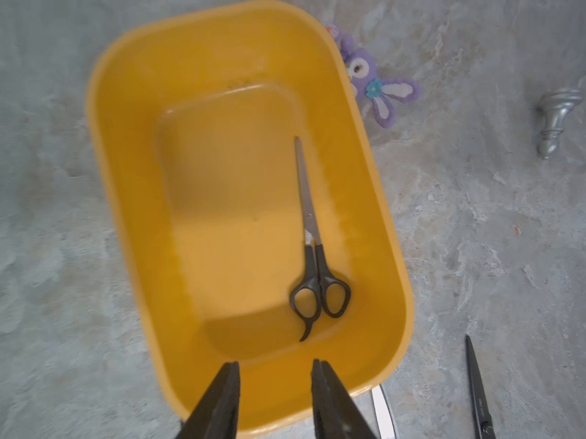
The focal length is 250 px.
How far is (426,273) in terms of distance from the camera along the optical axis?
0.23m

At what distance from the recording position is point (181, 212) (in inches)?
7.74

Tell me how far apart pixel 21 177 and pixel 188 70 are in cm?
15.6

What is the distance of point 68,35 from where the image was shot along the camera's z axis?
198mm

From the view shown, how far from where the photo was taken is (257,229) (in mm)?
202

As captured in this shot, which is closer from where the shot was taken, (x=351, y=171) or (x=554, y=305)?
(x=351, y=171)

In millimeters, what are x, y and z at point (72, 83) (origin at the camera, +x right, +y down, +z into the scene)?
(-182, -105, 195)

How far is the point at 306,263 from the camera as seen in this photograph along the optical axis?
0.668 feet

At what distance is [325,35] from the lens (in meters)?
0.17

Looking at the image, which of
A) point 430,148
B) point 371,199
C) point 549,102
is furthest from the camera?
point 549,102

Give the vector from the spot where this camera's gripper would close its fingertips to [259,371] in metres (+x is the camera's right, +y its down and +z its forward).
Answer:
(-0.021, 0.059, 0.095)

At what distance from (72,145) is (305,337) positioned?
0.789 feet

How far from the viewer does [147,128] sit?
0.19m

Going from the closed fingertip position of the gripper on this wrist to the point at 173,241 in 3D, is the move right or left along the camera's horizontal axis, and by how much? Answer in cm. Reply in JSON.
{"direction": "left", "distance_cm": 9.1}

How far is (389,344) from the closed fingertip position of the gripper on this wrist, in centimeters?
10.6

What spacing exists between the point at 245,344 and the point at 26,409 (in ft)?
0.57

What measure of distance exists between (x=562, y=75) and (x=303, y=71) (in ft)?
0.87

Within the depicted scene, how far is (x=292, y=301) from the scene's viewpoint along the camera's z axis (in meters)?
0.20

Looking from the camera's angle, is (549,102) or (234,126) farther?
(549,102)

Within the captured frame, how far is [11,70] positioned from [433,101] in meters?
0.36

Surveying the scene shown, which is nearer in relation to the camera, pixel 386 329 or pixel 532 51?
pixel 386 329

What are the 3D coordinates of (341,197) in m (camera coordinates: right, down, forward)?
(0.040, -0.017, 0.207)

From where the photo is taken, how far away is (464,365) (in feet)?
0.74

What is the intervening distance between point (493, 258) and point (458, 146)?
102 mm

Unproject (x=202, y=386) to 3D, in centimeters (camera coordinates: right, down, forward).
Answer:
(-6.2, 10.7, 16.0)

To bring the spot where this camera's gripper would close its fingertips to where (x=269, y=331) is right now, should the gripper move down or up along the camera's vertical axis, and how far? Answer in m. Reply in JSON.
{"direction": "down", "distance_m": 0.033}

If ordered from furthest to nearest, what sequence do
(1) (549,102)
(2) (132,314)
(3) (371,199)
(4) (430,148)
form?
(1) (549,102), (4) (430,148), (2) (132,314), (3) (371,199)
